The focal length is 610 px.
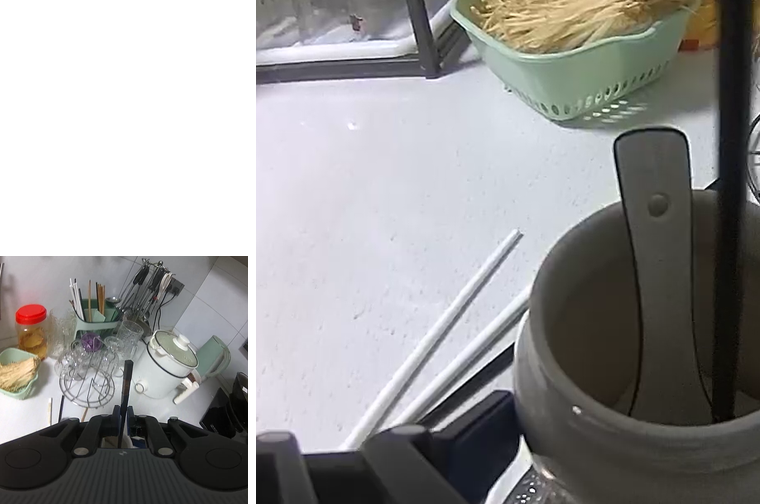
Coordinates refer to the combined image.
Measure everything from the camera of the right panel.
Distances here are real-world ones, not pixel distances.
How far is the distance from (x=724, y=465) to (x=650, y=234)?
0.166 feet

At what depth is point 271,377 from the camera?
0.294 m

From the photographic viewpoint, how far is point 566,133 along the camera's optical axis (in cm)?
37.4

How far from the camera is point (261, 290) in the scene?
0.337m

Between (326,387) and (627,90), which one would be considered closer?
(326,387)

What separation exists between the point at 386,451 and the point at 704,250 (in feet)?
0.268

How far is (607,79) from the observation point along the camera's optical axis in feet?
1.144

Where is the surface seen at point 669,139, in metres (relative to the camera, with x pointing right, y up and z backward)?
(0.034, 0.024, -0.124)

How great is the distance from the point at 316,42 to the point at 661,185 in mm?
459

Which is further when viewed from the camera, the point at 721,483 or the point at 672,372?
the point at 672,372

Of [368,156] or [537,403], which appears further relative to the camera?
[368,156]

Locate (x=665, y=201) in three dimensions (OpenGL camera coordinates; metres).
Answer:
(0.033, 0.011, -0.124)

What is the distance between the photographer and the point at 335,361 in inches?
11.51

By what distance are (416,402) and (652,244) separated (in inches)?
6.77

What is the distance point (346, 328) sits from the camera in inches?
12.01

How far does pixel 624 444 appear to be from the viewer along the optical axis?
0.098 metres

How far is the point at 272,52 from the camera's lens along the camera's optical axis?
0.510 meters

